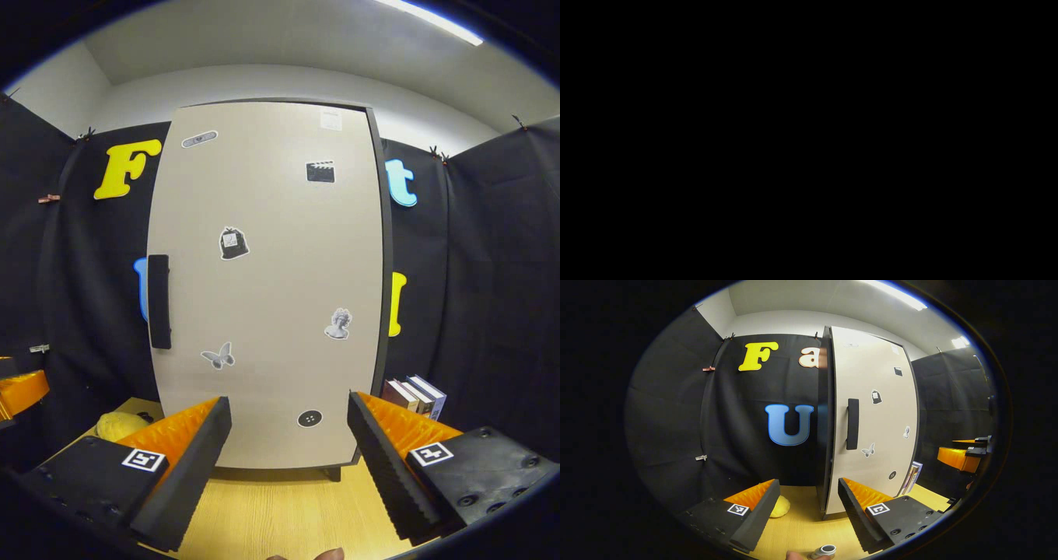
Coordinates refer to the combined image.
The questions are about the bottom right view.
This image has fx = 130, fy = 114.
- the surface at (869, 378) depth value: 34 cm
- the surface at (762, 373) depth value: 73 cm
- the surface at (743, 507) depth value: 7 cm
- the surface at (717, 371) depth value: 65 cm
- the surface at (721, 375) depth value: 66 cm
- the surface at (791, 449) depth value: 76 cm
